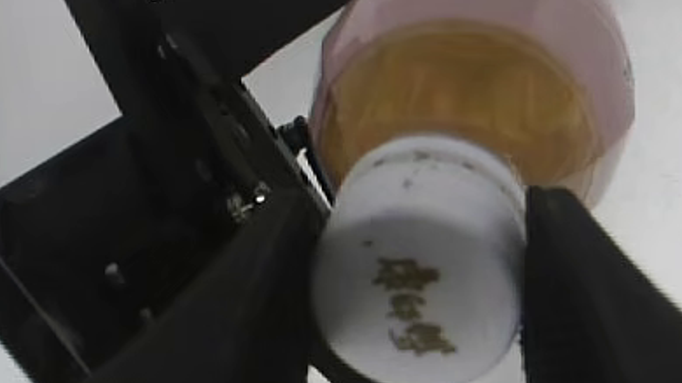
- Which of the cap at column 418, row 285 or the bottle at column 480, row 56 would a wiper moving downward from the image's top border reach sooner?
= the bottle
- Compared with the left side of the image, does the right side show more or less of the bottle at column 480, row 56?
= more
